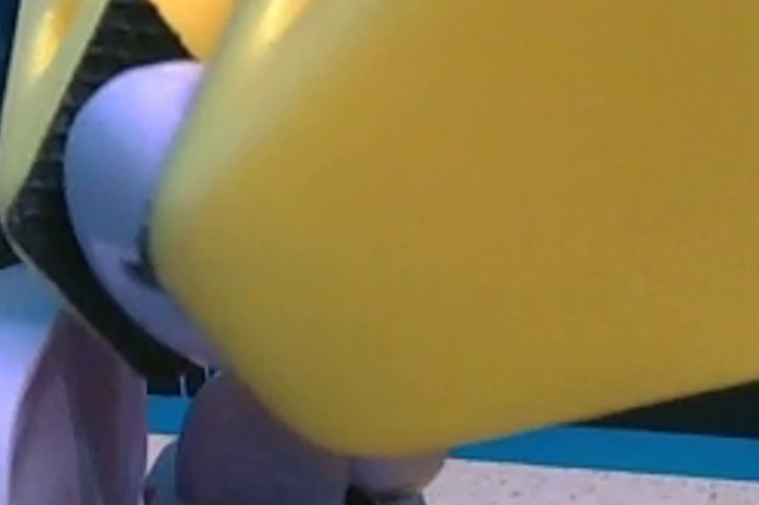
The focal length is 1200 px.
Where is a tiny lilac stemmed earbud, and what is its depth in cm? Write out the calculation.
Location: (123, 175)
Endpoints: (128, 71), (145, 327)
Apparent size = √((145 - 128)² + (327 - 71)²) = 257 px
Actual size ≈ 1.3 cm
Distance from the camera = focal length × actual size / apparent size = 1200 × 1.3 / 257 = 6.1 cm
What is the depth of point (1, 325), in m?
0.07
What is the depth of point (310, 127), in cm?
4.3
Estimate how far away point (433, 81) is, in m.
0.04
